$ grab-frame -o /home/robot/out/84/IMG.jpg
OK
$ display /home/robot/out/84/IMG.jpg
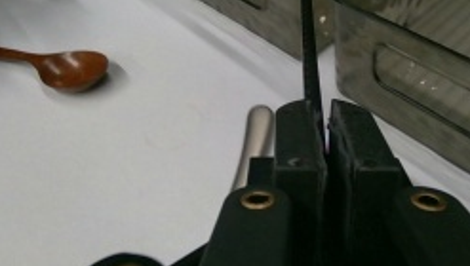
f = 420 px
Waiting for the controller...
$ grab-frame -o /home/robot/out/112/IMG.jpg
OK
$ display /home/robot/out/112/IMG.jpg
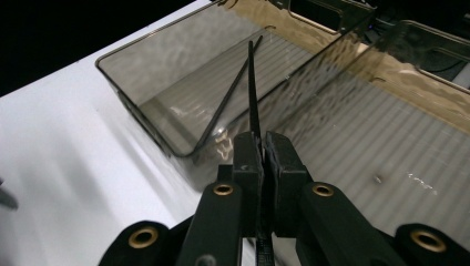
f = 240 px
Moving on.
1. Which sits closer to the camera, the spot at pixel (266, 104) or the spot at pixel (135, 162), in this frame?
The spot at pixel (266, 104).
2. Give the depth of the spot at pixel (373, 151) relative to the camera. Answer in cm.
~24.3 centimeters.
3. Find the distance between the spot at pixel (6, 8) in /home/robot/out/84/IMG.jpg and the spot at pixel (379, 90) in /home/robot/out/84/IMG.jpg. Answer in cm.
~38.5 centimeters.
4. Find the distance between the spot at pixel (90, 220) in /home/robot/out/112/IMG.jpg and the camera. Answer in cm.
~22.7 centimeters.
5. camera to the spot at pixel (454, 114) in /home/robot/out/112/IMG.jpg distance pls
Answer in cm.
~25.3 centimeters.
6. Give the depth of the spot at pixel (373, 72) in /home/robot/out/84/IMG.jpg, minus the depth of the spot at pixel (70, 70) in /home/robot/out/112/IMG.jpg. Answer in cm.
-13.3 centimeters.
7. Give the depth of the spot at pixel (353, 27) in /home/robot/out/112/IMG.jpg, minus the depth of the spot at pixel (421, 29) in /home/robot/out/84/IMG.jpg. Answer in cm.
-5.0 centimeters.
